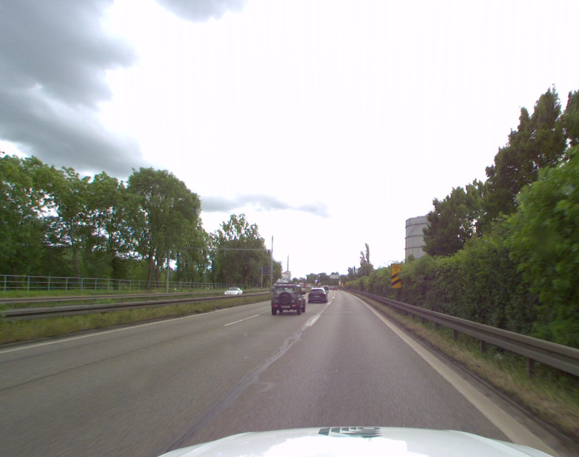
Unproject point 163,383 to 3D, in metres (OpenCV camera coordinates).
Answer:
(-1.98, 2.47, 6.09)

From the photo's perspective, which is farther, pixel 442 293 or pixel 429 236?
pixel 429 236

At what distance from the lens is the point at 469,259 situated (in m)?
9.67

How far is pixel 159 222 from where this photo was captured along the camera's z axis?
5026 centimetres

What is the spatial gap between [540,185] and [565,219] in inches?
31.7

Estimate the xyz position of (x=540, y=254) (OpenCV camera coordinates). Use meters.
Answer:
(3.79, 0.37, 5.18)

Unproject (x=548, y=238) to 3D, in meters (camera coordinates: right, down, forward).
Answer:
(3.67, 0.12, 4.90)

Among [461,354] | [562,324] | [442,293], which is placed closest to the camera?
[562,324]

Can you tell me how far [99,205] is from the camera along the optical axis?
45954mm

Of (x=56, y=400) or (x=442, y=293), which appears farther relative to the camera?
(x=442, y=293)

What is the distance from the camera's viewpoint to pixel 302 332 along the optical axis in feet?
40.8

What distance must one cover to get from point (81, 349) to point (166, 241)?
4215cm

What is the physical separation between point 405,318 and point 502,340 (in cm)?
986

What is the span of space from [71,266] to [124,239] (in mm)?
20519

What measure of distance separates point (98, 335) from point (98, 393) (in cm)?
787

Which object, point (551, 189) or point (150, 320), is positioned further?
point (150, 320)

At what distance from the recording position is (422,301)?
16611 millimetres

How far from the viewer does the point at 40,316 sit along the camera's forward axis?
1261cm

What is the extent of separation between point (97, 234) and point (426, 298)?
146 ft

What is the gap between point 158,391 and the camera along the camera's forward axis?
5.68 metres

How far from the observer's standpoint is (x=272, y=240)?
167 feet

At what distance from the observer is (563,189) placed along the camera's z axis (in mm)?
4990

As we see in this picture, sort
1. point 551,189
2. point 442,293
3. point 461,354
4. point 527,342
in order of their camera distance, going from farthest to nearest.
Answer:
1. point 442,293
2. point 461,354
3. point 551,189
4. point 527,342
